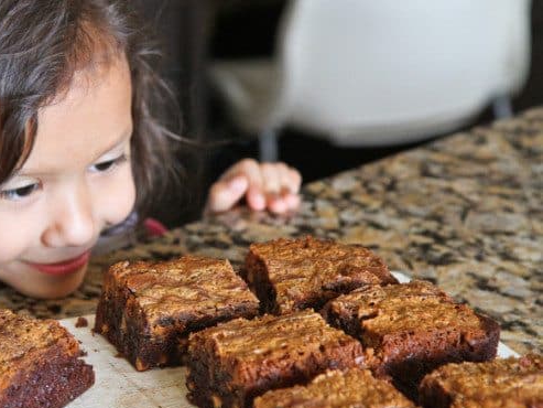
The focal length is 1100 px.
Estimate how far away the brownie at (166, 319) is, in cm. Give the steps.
Opposite edges: (95, 312), (258, 312)
Physical size: about 6.2 cm
Apparent size = 258 - 95 = 163 px
Distance from the camera = focal length * physical size / apparent size = 1100 * 6.2 / 163 = 41.8 cm
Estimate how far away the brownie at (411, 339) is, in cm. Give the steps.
Opposite edges: (323, 310), (499, 341)
Physical size: about 6.3 cm
Apparent size = sqrt((499 - 323)^2 + (341 - 310)^2) = 179 px
Distance from the camera = focal length * physical size / apparent size = 1100 * 6.3 / 179 = 38.7 cm
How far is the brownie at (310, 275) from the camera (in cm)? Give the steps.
Opposite edges: (246, 281), (383, 263)
Physical size: about 5.5 cm
Apparent size = sqrt((383 - 246)^2 + (281 - 263)^2) = 138 px
Distance from the camera = focal length * physical size / apparent size = 1100 * 5.5 / 138 = 43.8 cm
